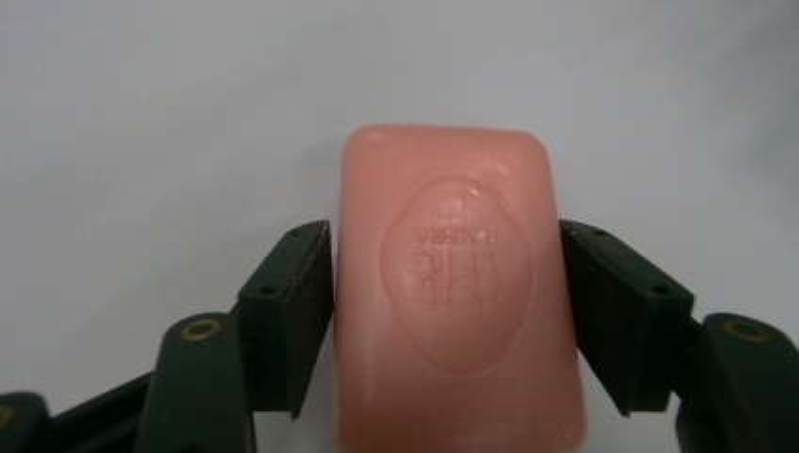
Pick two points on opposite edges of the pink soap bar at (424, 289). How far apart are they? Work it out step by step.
Physical size ≈ 4.3 cm
Edge pixels: (338, 289), (566, 289)
Apparent size = 566 - 338 = 228 px
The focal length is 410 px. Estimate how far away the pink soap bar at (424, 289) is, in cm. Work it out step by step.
Depth = focal length * physical size / apparent size = 410 * 4.3 / 228 = 7.7 cm
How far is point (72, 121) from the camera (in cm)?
12.5
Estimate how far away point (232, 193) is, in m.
0.120
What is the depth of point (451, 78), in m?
0.139
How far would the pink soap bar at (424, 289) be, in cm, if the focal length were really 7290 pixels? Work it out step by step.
Depth = focal length * physical size / apparent size = 7290 * 4.3 / 228 = 137.5 cm
